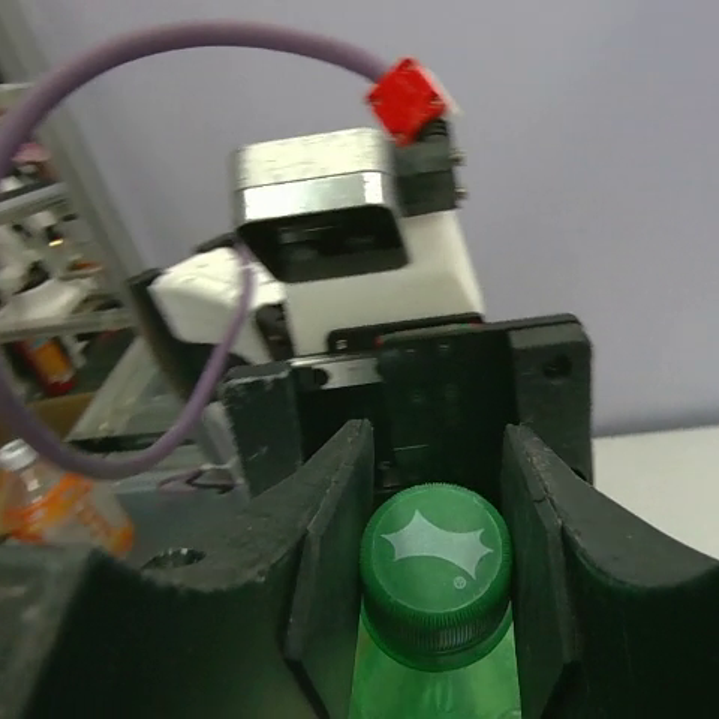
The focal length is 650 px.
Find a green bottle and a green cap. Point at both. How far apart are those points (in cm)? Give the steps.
Green bottle: pixel (435, 667), depth ≈ 11.8 cm
Green cap: pixel (435, 565), depth ≈ 11.9 cm
Gap across the image ≈ 1.9 cm
Depth gap = 11.9 - 11.8 = 0.1 cm
Total distance = √(gap across the image² + depth gap²) = √(1.9² + 0.1²) = 1.9 cm
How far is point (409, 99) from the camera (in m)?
0.177
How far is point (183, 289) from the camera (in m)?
0.455
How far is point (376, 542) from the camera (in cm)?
12.1
